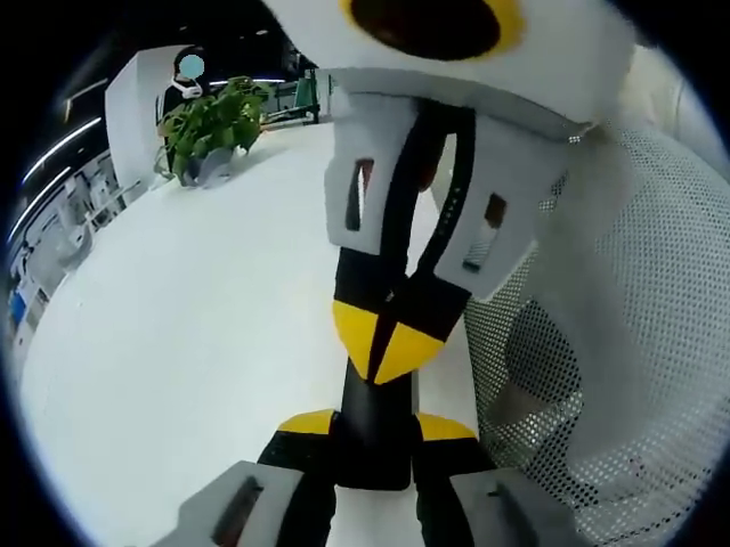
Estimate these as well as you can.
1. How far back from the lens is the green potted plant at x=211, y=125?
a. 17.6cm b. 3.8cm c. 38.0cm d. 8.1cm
c
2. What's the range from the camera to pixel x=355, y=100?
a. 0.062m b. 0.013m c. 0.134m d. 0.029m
a
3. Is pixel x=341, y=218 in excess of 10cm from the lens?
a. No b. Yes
a
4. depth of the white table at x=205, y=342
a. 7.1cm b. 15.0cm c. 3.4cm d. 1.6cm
b
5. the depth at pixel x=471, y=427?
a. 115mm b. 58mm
a
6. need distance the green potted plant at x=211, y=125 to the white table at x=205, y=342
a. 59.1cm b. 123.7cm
a
